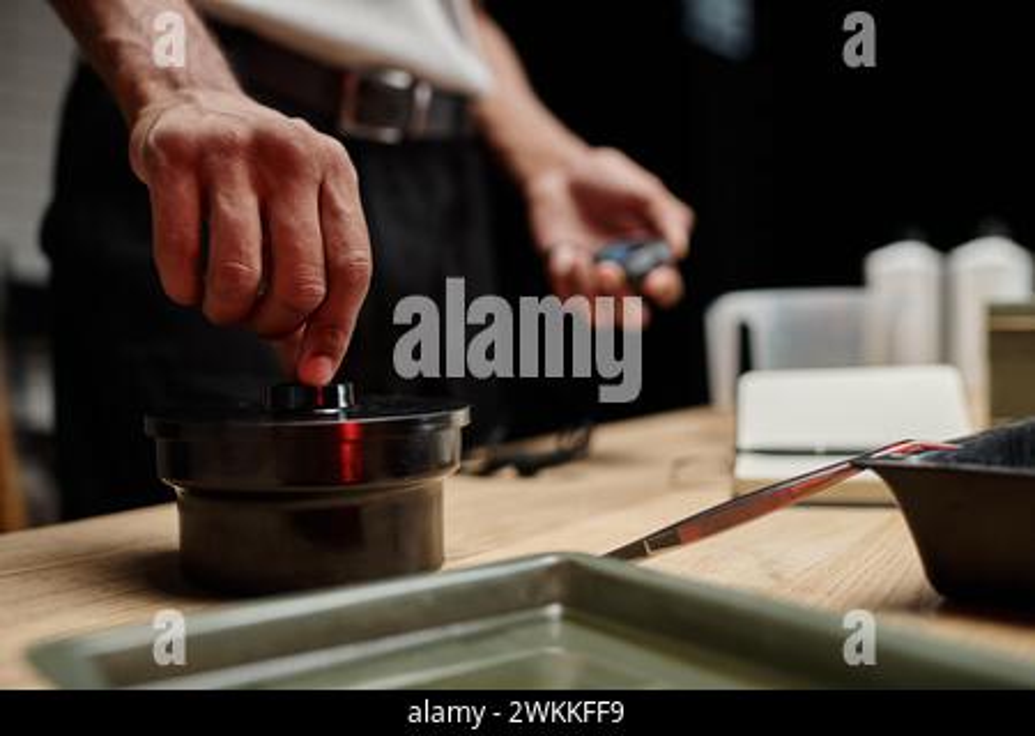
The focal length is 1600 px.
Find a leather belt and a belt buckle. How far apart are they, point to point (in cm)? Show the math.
Leather belt: pixel (348, 93), depth: about 91.0 cm
Belt buckle: pixel (389, 86), depth: about 92.3 cm
Offset across the image: about 2.3 cm
Depth offset = 92.3 - 91.0 = 1.3 cm
Straight-line distance = sqrt(offset across the image^2 + depth offset^2) = sqrt(2.3^2 + 1.3^2) = 2.6 cm
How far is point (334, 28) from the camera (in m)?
0.878
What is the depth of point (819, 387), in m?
0.756
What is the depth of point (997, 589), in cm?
48.4
